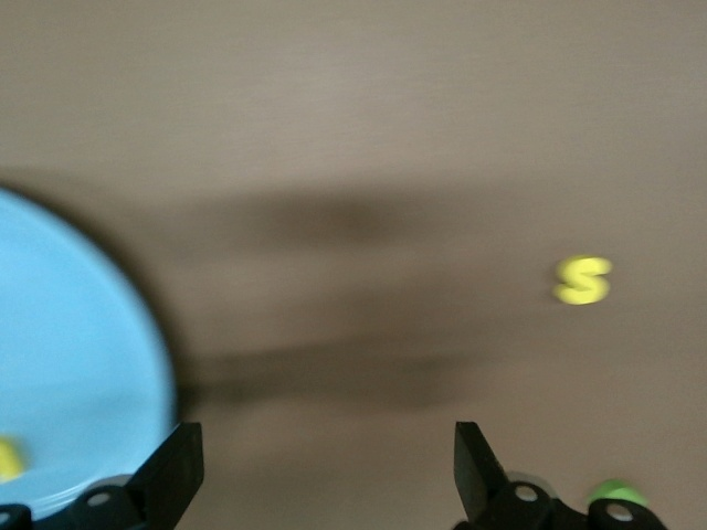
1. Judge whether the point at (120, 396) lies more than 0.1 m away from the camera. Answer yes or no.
Yes
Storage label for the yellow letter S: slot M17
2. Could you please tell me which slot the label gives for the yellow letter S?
The label gives slot M17.
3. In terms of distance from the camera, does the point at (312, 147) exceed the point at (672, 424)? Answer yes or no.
No
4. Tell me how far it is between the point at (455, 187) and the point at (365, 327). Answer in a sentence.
In the real scene, the point at (455, 187) and the point at (365, 327) are separated by 0.08 m, point to point.
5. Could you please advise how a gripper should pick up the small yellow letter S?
Gently pinch it by its sides
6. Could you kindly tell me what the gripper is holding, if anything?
Nothing that can be seen
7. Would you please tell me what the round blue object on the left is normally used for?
Serving or holding food
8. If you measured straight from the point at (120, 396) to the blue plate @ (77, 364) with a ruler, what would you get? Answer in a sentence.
From the point at (120, 396) to the blue plate @ (77, 364) it is 0.03 m.
